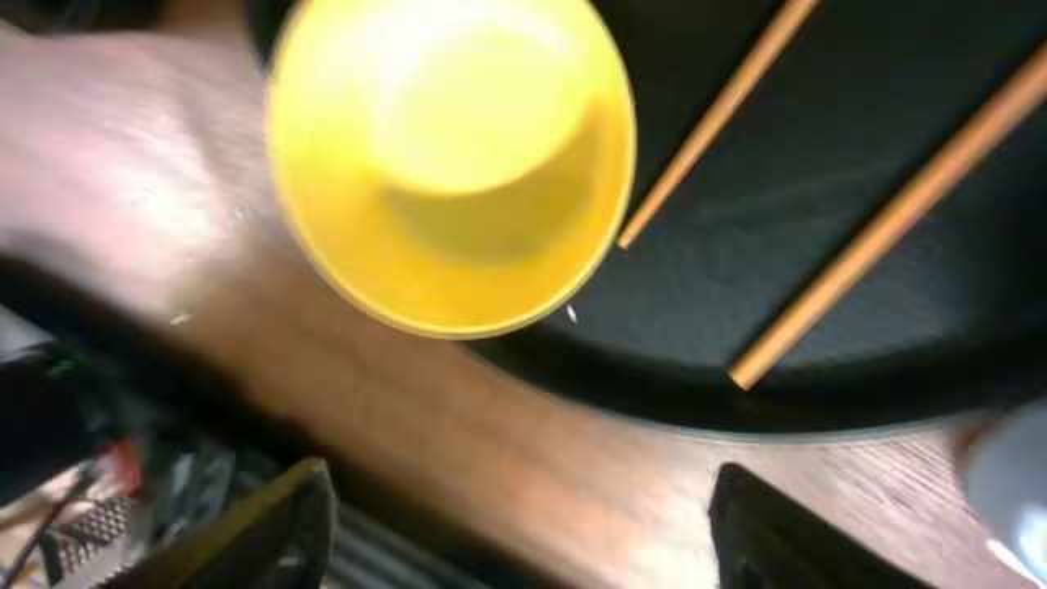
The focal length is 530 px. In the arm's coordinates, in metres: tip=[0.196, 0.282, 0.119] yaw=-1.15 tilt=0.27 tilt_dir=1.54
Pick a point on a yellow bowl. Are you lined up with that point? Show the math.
Yellow bowl: at (452, 120)
Spot straight below the gripper: (598, 285)
Gap right in the image: about -0.059 m
Gap up in the image: about 0.062 m
Image right, in the arm's axes = (cos(yaw), sin(yaw)) = (cos(-1.15), sin(-1.15)) = (0.408, -0.913)
Image up, in the arm's axes = (-sin(yaw), cos(yaw)) = (0.913, 0.408)
Move = gap right * image right + gap up * image up = -0.059 * (0.408, -0.913) + 0.062 * (0.913, 0.408) = (0.033, 0.079) m
Target = tip + move = (0.196, 0.282) + (0.033, 0.079) = (0.229, 0.361) m
Distance to move = sqrt(0.033^2 + 0.079^2) = 0.086 m
Lined up (within 0.02 m)? 0.086 >= 0.02, so no
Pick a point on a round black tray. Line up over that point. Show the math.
Round black tray: at (921, 350)
Spot straight below the gripper: (598, 285)
Gap right in the image: about 0.118 m
Gap up in the image: about -0.016 m
Image right, in the arm's axes = (cos(yaw), sin(yaw)) = (cos(-1.15), sin(-1.15)) = (0.408, -0.913)
Image up, in the arm's axes = (-sin(yaw), cos(yaw)) = (0.913, 0.408)
Move = gap right * image right + gap up * image up = 0.118 * (0.408, -0.913) + (-0.016) * (0.913, 0.408) = (0.034, -0.114) m
Target = tip + move = (0.196, 0.282) + (0.034, -0.114) = (0.230, 0.168) m
Distance to move = sqrt(0.034^2 + (-0.114)^2) = 0.119 m
Already lined up (within 0.02 m)? 0.119 >= 0.02, so no
